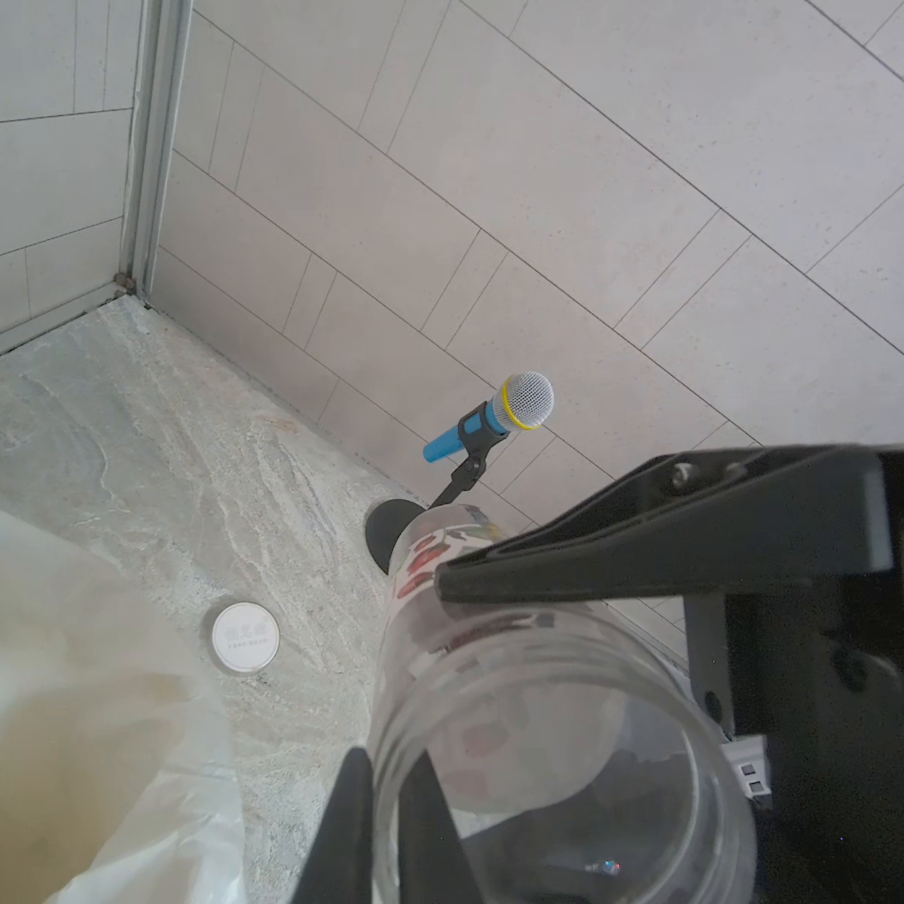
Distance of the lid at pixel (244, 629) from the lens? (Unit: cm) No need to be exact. 48 cm
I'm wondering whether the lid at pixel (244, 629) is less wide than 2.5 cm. Nope
